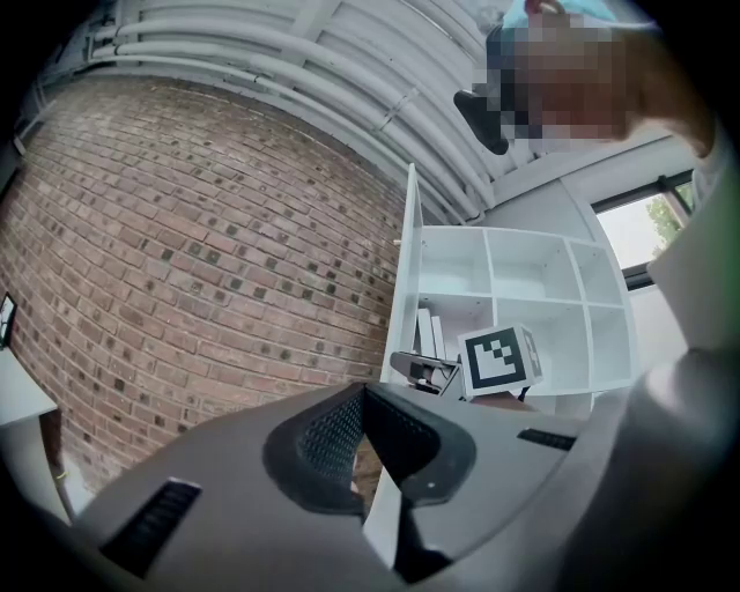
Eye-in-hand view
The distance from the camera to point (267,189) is six hundred twenty-one millimetres.
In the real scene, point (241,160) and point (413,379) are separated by one thousand twenty millimetres, point to point.
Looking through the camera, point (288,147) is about seven hundred ten millimetres away.
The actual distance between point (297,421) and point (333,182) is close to one thousand twenty-seven millimetres.
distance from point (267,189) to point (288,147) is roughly three hundred thirty-seven millimetres
